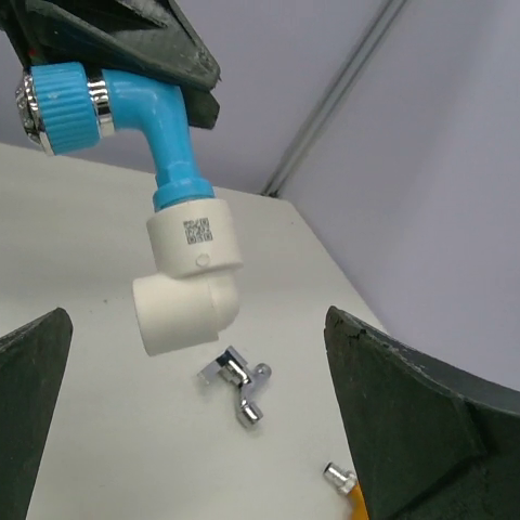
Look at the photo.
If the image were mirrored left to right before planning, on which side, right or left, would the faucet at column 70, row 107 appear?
Right
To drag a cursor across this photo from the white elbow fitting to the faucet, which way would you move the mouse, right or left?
Left
